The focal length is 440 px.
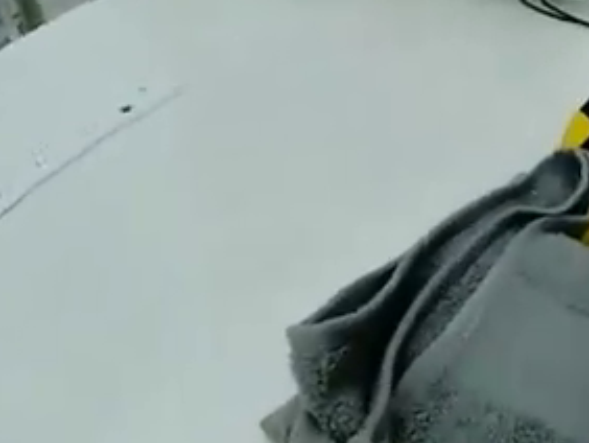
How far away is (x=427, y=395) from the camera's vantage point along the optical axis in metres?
0.119

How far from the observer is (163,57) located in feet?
1.327

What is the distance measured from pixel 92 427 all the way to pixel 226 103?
229 millimetres

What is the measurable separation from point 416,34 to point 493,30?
3.37 inches

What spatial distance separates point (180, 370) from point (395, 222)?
11.6 centimetres

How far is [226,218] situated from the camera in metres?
0.220

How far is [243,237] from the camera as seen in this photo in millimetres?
209

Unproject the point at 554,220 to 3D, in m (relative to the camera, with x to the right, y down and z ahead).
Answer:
(0.102, -0.002, 0.154)

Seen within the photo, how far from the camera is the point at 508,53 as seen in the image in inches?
13.42

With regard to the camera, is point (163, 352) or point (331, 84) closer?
point (163, 352)

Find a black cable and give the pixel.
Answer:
[577,9]

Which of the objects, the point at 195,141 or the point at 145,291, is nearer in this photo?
the point at 145,291

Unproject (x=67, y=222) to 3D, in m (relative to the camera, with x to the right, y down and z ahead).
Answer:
(-0.136, -0.002, 0.240)

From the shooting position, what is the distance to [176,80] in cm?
35.4

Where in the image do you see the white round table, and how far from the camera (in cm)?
(57, 281), 20.7 cm

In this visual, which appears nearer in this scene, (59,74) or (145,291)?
(145,291)

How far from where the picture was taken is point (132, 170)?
266 millimetres

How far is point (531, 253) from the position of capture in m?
0.147

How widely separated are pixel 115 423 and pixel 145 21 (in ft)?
1.707
